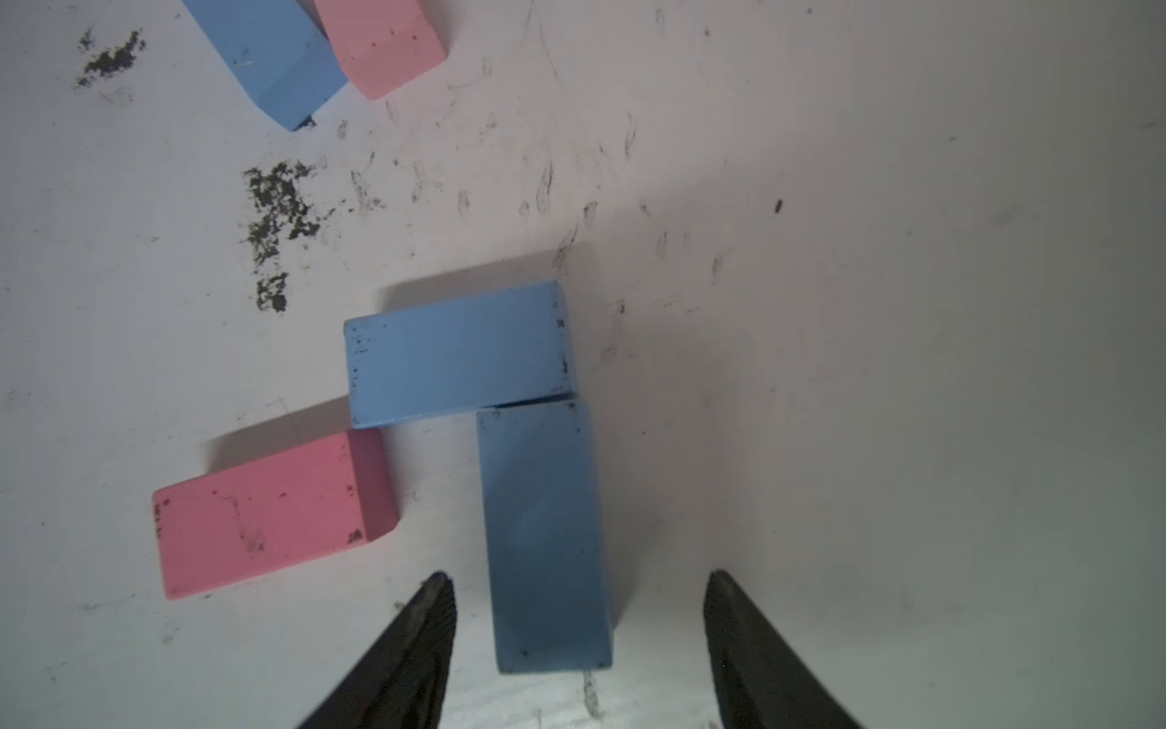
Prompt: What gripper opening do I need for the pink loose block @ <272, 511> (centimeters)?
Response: Roughly 2.8 cm

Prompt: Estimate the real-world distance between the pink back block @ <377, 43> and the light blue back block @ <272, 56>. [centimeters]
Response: Roughly 3.4 cm

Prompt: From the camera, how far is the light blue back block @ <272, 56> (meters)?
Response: Roughly 0.124 m

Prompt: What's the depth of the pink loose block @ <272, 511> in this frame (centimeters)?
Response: Roughly 11.0 cm

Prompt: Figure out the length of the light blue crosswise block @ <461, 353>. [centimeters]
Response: Roughly 6.1 cm

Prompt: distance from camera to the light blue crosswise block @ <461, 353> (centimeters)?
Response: Roughly 10.9 cm

